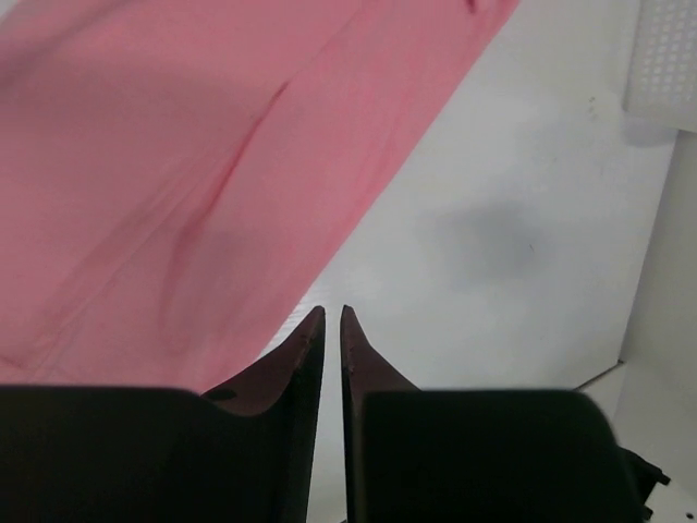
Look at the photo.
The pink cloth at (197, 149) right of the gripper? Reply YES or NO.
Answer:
NO
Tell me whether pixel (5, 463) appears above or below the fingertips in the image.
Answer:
Pixel (5, 463) appears below the fingertips in the image.
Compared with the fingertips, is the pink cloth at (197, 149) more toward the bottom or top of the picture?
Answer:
The pink cloth at (197, 149) is nearer the top of the picture than the fingertips.
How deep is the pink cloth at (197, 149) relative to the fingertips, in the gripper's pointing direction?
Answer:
That'd be 11.5 cm.
